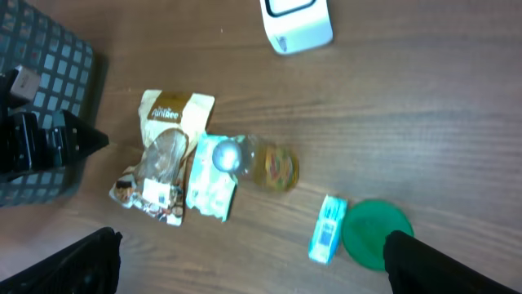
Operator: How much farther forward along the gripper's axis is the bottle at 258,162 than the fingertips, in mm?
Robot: 167 mm
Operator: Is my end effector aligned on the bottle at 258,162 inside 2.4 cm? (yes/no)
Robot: no
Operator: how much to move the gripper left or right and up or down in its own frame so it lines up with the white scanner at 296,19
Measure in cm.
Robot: right by 4.8 cm; up by 7.9 cm
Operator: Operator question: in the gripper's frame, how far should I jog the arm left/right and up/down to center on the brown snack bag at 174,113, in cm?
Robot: left by 14.6 cm; down by 6.6 cm
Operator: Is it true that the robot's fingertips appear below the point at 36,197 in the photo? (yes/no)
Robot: yes
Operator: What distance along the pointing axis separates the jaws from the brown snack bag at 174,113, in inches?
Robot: 14.3 in
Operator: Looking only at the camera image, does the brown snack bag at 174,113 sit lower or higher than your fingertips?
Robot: higher
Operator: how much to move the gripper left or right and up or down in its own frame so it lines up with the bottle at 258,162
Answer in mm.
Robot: left by 2 mm; down by 56 mm
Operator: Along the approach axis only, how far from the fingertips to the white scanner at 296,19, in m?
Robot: 0.320 m
